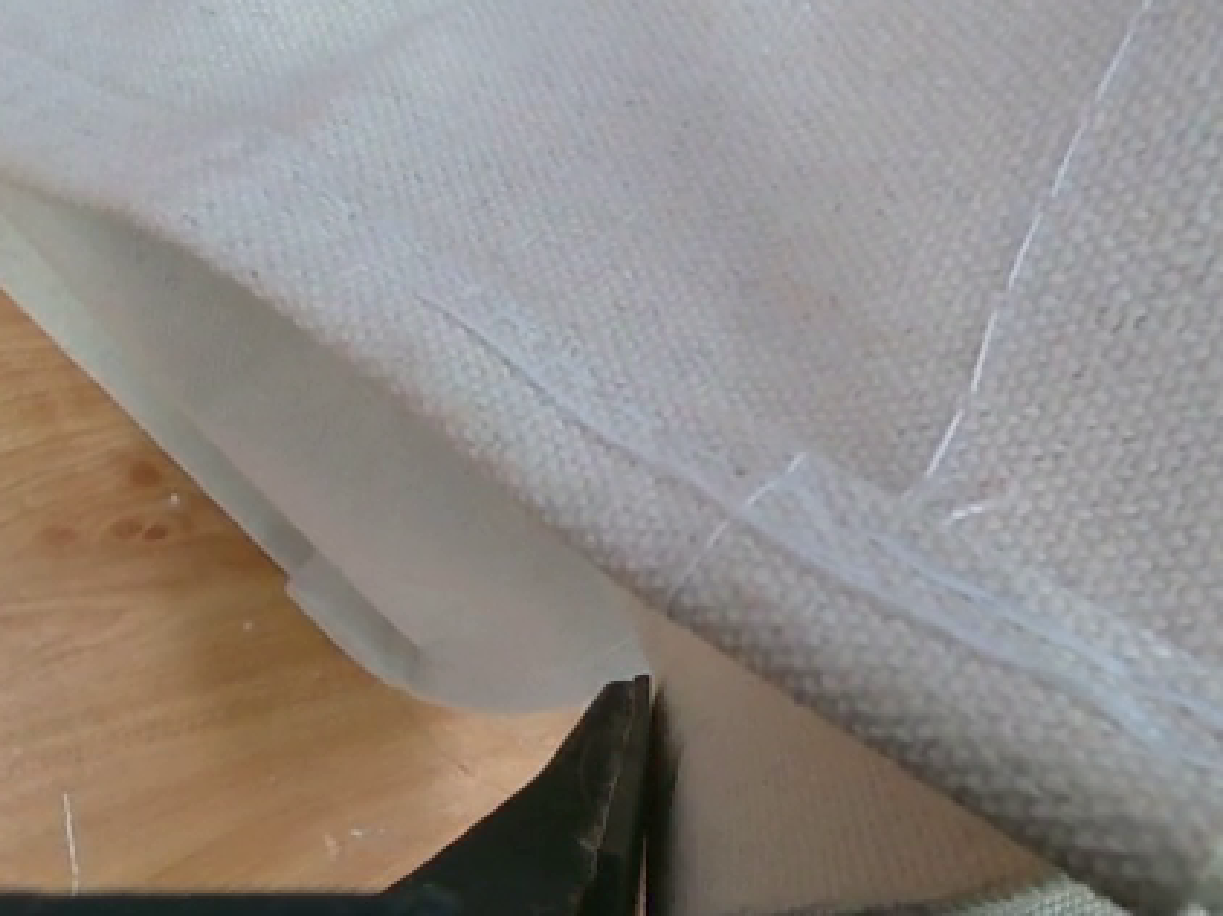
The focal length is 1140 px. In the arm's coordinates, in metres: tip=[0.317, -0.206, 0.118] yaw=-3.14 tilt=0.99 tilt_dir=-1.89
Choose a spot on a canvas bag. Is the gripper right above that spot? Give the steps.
Canvas bag: pixel (954, 285)
Where the gripper would land: (470, 680)
Error right in the image ≈ -0.013 m (as if seen from straight overhead; perspective puts the point's pixel right of the landing spot)
Error up in the image ≈ 0.036 m
Image right, in the arm's axes = (cos(yaw), sin(yaw)) = (cos(-3.14), sin(-3.14)) = (-1.000, -0.002)
Image up, in the arm's axes = (-sin(yaw), cos(yaw)) = (0.002, -1.000)
Move = error right * image right + error up * image up = -0.013 * (-1.000, -0.002) + 0.036 * (0.002, -1.000) = (0.013, -0.036) m
New position = tip + move = (0.317, -0.206) + (0.013, -0.036) = (0.330, -0.242) m
Length of the move = sqrt(0.013^2 + (-0.036)^2) = 0.038 m
Lined up (within 0.02 m)? 0.038 >= 0.02, so no
